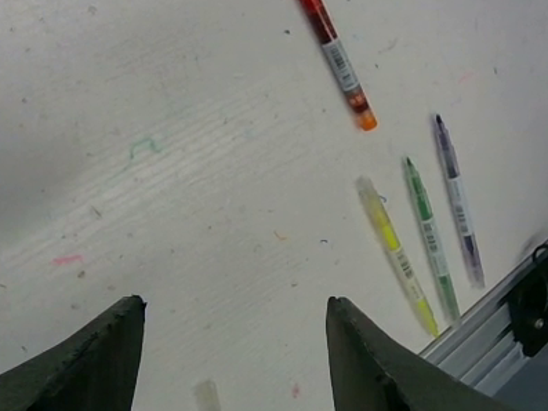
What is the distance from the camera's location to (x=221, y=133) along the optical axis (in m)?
0.272

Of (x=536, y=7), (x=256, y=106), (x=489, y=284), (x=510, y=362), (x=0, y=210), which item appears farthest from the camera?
(x=510, y=362)

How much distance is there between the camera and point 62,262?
241mm

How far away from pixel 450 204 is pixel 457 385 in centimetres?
30.9

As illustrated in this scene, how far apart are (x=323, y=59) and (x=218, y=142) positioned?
0.078 m

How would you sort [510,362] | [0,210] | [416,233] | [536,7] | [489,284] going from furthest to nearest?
[510,362] → [489,284] → [536,7] → [416,233] → [0,210]

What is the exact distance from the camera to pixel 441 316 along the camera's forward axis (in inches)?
15.59

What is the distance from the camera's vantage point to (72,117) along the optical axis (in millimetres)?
232

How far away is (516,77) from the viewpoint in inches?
15.52

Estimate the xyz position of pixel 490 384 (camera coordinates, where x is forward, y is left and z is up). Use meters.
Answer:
(0.443, -0.180, -0.149)

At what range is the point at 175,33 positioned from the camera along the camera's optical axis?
0.819 feet

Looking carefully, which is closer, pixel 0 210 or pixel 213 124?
pixel 0 210

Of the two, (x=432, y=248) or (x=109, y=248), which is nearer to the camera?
(x=109, y=248)

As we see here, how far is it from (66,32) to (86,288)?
0.374 feet

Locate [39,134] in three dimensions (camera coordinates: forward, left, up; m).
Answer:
(0.226, 0.099, 0.030)

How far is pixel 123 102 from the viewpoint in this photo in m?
0.243

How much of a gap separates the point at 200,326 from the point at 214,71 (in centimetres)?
13.3

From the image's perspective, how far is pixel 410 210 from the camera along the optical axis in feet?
1.175

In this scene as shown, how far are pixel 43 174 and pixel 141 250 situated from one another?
58 millimetres

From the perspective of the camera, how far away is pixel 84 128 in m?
0.236

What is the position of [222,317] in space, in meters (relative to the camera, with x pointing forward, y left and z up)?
(0.293, 0.028, -0.061)

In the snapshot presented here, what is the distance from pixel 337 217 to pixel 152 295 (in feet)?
0.393

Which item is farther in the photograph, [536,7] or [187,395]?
[536,7]
